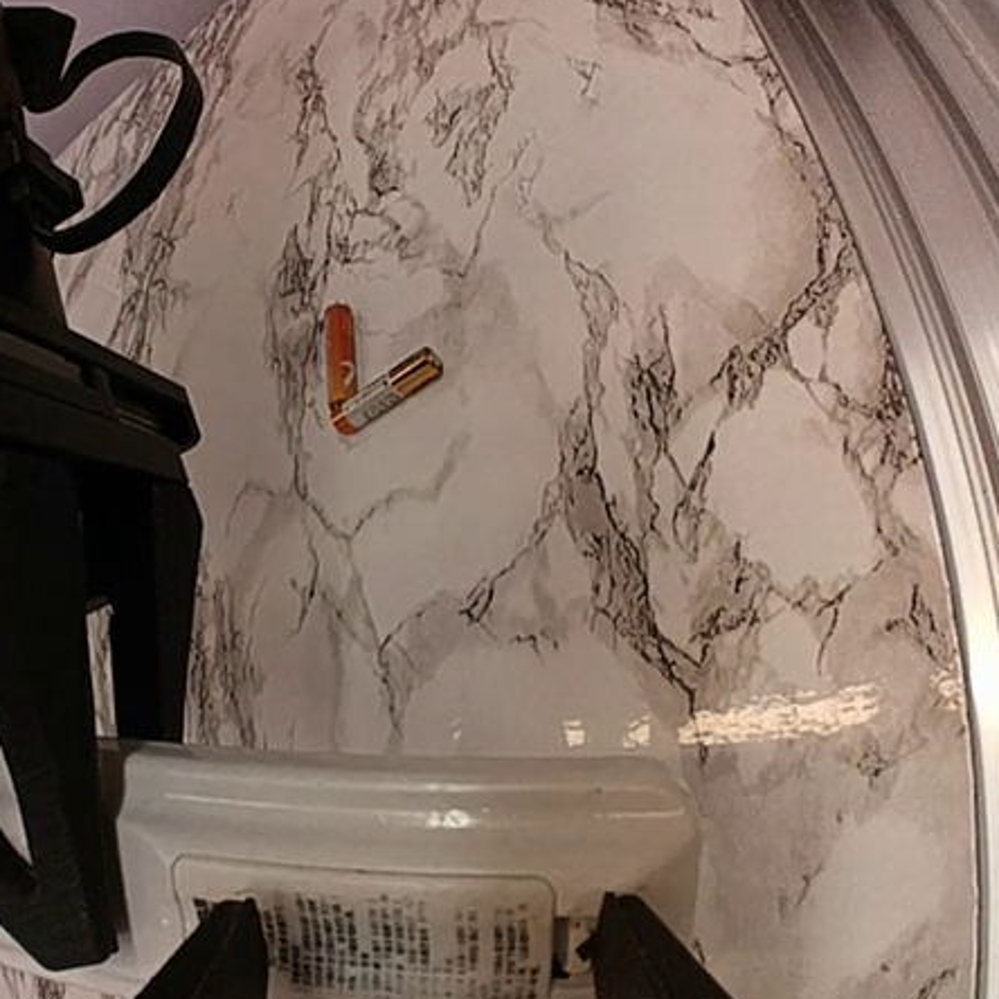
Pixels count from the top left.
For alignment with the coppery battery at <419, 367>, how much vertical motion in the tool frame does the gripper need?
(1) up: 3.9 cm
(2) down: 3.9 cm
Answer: (1) up: 3.9 cm
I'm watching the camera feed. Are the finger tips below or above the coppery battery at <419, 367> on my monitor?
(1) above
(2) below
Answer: (2) below
